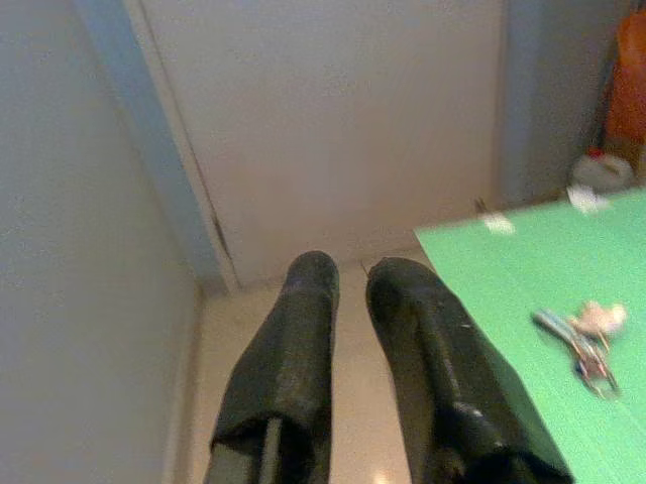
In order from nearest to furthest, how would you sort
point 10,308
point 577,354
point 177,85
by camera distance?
point 577,354 < point 10,308 < point 177,85

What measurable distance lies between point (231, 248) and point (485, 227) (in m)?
0.82

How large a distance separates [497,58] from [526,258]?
813mm

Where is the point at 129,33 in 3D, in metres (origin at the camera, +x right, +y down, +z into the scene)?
(-0.450, -0.479, 0.927)

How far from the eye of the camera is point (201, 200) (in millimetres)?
1135

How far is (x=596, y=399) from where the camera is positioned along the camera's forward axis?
1.091 feet

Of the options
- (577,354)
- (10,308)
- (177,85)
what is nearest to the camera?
(577,354)

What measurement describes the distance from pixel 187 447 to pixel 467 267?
29.14 inches

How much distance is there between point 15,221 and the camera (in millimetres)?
544

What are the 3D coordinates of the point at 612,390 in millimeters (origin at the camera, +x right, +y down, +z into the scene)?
(233, 120, 336)

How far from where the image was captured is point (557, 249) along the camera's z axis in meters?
0.51

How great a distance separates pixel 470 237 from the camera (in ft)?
1.85

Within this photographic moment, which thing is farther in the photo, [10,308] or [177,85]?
[177,85]

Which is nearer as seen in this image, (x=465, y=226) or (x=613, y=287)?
(x=613, y=287)

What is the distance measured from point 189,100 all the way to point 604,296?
0.95 metres

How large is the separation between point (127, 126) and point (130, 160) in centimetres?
9.8

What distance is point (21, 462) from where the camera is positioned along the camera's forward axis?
0.47 m

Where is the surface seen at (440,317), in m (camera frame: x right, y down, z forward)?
(0.019, 0.012, 0.070)

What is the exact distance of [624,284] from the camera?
43.3 cm

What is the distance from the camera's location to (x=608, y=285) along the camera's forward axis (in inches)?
17.19

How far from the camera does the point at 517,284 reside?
1.514 ft

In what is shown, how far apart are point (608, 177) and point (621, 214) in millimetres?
709

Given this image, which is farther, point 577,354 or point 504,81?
point 504,81
